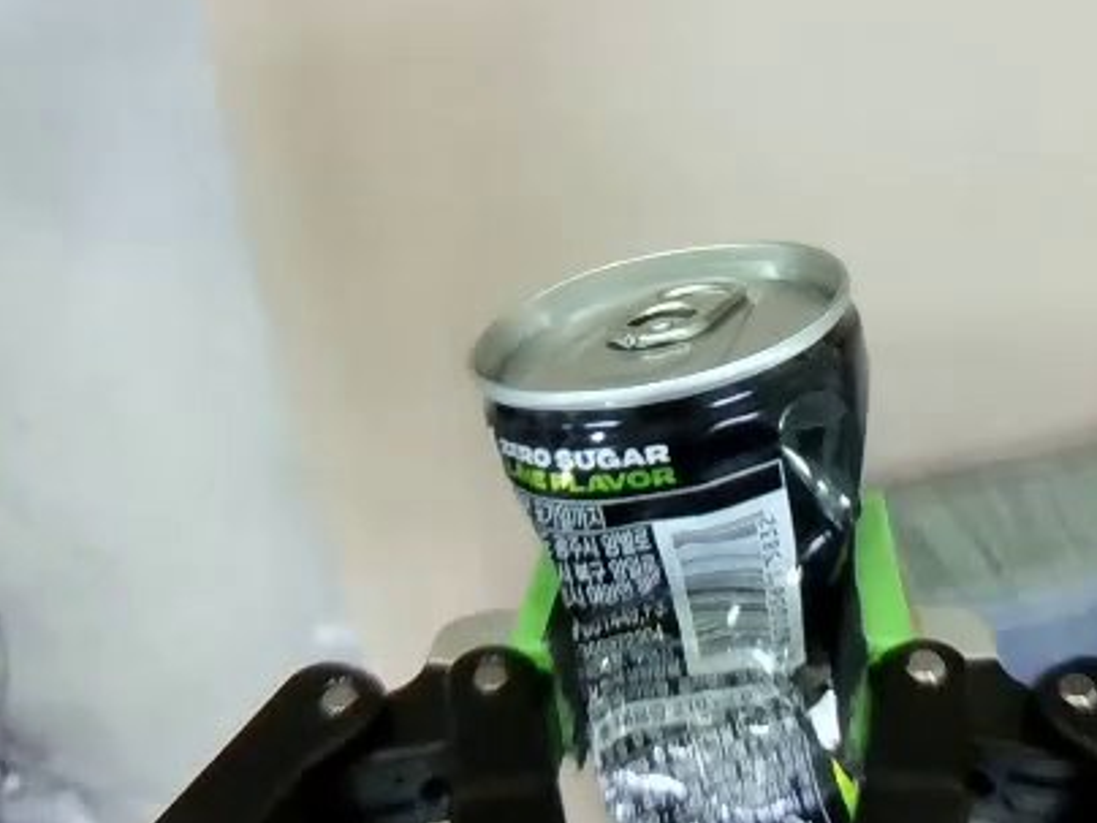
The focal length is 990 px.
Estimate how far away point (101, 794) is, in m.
1.448
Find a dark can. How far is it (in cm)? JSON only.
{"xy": [677, 397], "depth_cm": 11.0}
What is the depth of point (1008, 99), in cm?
32.8
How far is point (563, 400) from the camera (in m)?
0.113
